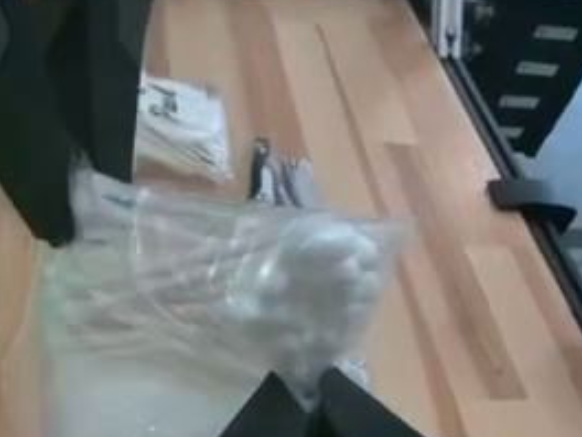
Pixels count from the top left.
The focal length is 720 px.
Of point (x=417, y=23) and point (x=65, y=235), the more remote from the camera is point (x=417, y=23).
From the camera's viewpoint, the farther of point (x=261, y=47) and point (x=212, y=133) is point (x=261, y=47).
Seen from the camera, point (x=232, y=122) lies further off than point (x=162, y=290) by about 36.2 centimeters.
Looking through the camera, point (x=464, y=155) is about 53.3 centimeters away.
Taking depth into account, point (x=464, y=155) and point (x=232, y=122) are 17.0 centimeters apart.
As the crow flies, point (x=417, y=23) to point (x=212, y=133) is 29.4 centimeters.
